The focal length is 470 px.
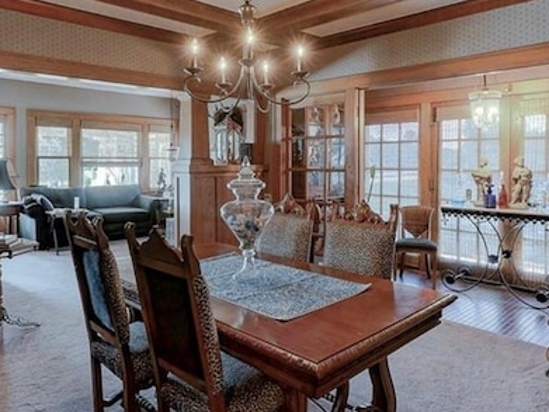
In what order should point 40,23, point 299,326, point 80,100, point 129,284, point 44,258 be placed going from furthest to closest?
point 80,100 > point 44,258 > point 40,23 > point 129,284 > point 299,326

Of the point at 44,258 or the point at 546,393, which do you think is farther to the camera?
the point at 44,258

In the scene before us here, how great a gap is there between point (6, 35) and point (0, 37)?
41 mm

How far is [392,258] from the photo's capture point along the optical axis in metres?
2.52

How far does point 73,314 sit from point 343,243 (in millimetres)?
2580

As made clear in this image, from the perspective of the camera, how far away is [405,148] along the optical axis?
5.93 m

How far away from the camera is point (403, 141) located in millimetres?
5917

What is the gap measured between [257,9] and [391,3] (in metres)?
0.97

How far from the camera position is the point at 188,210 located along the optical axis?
446 cm

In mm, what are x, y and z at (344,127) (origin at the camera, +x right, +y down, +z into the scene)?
(644, -733, 4380)

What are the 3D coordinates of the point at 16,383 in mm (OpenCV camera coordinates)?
(-1531, 1044, 2769)

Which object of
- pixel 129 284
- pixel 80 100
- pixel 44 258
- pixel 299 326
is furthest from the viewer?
pixel 80 100

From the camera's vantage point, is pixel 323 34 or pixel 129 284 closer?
pixel 129 284

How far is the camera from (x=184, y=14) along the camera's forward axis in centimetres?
329

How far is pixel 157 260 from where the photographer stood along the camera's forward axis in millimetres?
1654

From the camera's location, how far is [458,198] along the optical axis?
5.55 m

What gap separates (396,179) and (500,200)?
1366mm

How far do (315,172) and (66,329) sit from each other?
2634mm

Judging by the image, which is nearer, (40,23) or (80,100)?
(40,23)

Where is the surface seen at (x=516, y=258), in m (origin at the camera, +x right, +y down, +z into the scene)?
(2.58, 0.55, 5.22)

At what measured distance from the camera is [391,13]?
3.69 metres

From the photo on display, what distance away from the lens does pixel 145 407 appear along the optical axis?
2.06 meters

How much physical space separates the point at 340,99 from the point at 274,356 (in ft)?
10.9
